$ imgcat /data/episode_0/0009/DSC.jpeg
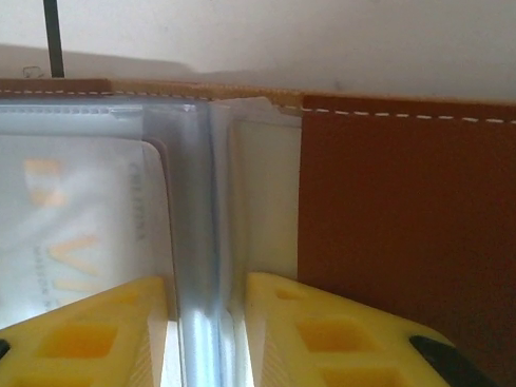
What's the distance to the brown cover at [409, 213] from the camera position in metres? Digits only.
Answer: 0.068
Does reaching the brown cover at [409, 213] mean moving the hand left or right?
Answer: right
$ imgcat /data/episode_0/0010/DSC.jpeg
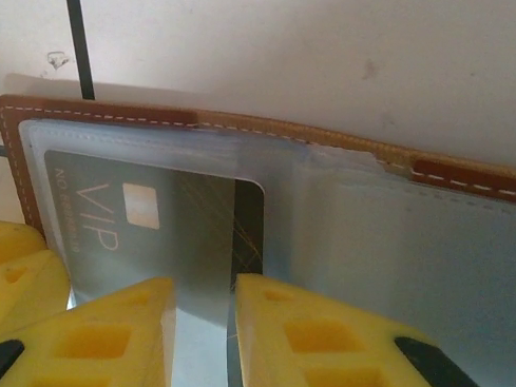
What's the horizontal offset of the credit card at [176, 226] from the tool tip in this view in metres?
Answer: left 0.007
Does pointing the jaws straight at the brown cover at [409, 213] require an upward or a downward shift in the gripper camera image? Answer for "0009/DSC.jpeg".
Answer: up
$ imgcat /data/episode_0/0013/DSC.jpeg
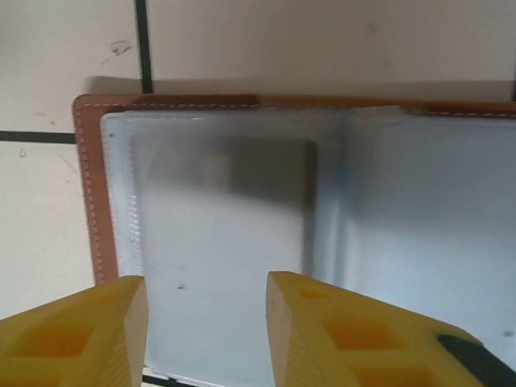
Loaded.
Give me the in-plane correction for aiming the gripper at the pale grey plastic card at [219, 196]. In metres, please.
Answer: right 0.004 and up 0.003
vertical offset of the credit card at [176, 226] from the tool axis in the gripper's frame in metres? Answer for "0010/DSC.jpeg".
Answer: up 0.015
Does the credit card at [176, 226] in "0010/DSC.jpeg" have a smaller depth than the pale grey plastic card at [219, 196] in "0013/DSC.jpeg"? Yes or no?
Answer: Yes
